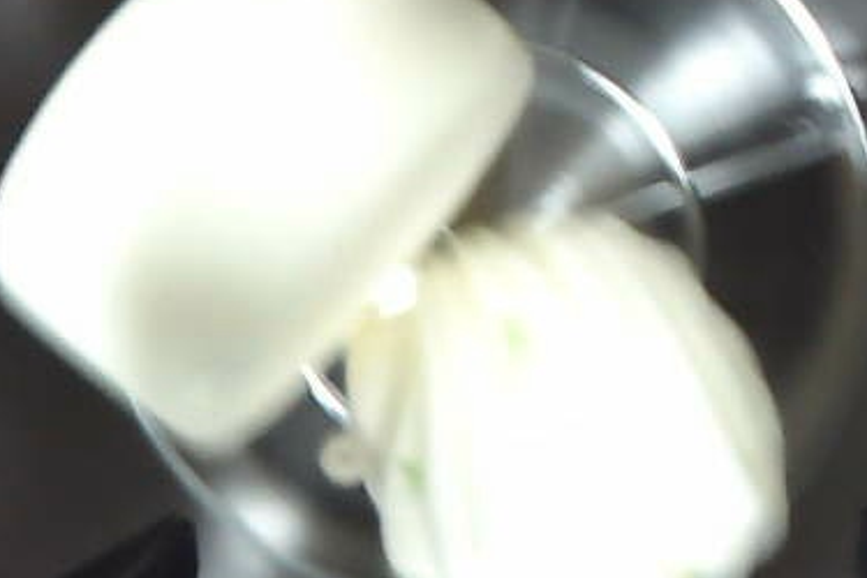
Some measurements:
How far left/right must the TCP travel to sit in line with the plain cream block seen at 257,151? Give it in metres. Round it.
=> Should be 0.04 metres to the left.
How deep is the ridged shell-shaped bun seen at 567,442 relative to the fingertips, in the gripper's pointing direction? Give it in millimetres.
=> Estimated 27 millimetres.
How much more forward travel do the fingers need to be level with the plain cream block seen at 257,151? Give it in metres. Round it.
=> About 0.03 metres along the axis.
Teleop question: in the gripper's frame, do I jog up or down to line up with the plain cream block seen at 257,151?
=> It's up in the gripper's frame.
